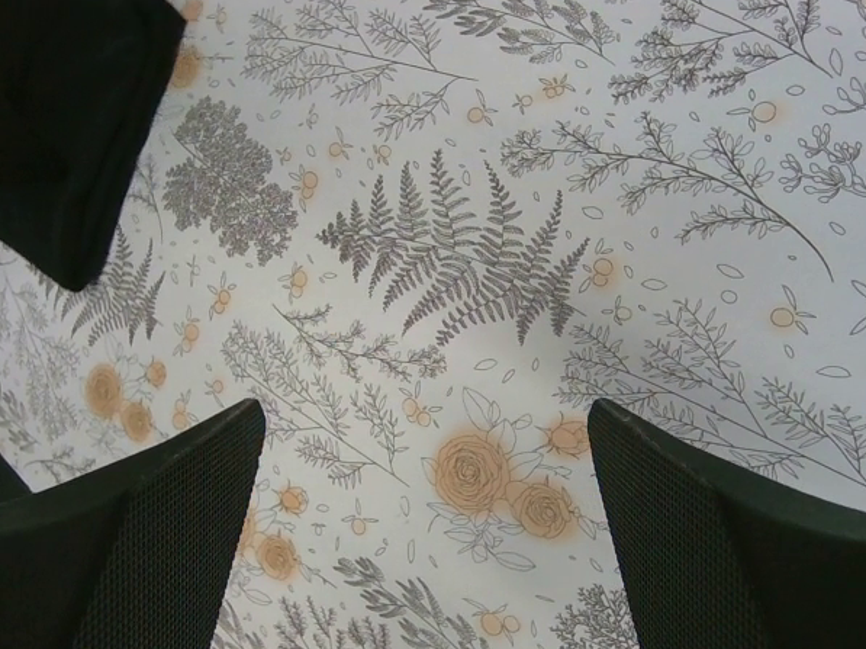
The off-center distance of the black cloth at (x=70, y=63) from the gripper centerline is 11 inches to the left.
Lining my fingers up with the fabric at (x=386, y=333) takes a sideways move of 1 inch to the left.
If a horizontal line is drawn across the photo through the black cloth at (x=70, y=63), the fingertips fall below it.
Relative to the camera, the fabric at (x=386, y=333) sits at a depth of 13 inches.
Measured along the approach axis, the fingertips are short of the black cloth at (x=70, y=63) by 14 inches.
